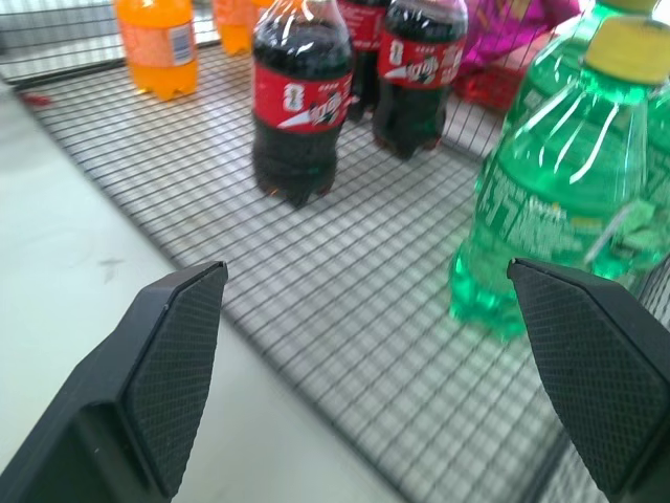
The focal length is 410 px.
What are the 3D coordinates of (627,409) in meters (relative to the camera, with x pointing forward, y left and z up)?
(0.063, -0.046, -0.024)

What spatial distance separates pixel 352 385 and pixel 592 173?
0.15 m

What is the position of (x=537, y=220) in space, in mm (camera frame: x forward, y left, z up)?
(174, -87, 13)

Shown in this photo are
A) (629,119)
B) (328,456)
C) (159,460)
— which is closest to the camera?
(159,460)

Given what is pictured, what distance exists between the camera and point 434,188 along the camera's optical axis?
13.65 inches

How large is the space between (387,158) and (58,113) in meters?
0.30

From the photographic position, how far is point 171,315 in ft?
0.23

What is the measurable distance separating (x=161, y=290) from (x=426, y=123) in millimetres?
308

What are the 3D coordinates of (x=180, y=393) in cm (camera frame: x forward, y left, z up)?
(7.3, 2.7, -2.5)

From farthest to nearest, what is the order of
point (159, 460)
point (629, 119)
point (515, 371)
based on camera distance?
point (515, 371), point (629, 119), point (159, 460)

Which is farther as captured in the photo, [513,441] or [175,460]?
[513,441]

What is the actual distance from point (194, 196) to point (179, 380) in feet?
0.83

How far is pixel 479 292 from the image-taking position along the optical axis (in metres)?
0.23

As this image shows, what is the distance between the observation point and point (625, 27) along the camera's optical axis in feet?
0.48

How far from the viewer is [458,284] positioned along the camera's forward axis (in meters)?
0.24

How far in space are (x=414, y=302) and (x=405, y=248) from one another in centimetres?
4.7

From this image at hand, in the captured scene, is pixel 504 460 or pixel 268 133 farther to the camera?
pixel 268 133

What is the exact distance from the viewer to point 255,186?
0.32 m

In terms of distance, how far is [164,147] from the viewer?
34.9cm

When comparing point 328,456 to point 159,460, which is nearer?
point 159,460

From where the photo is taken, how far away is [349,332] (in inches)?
9.38

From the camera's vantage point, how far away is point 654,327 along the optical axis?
66 millimetres

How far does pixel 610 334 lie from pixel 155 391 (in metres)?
0.07
